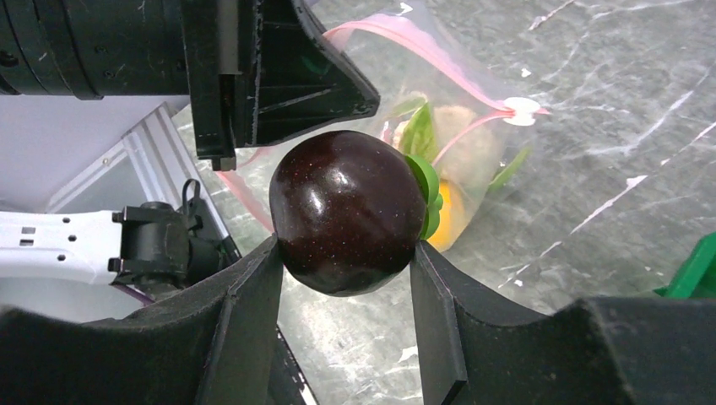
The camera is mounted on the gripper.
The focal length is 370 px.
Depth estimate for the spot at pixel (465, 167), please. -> around 35 centimeters
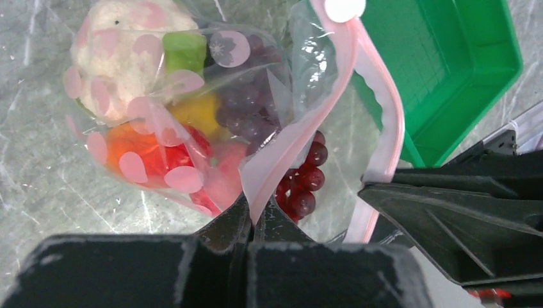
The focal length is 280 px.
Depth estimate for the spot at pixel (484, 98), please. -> around 43 centimeters
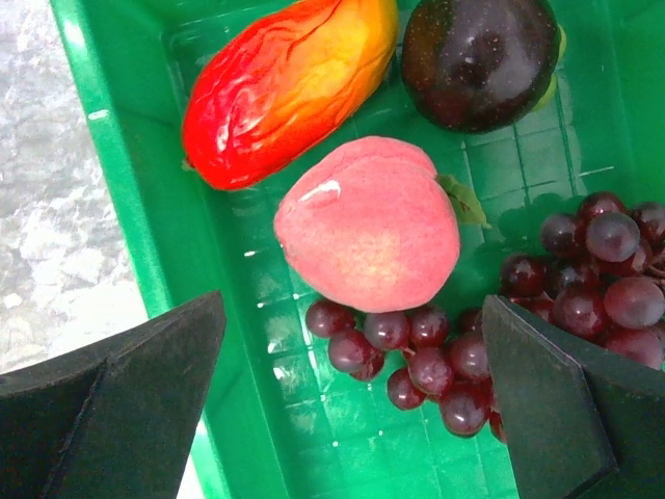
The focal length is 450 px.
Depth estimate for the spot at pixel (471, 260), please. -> around 23 centimeters
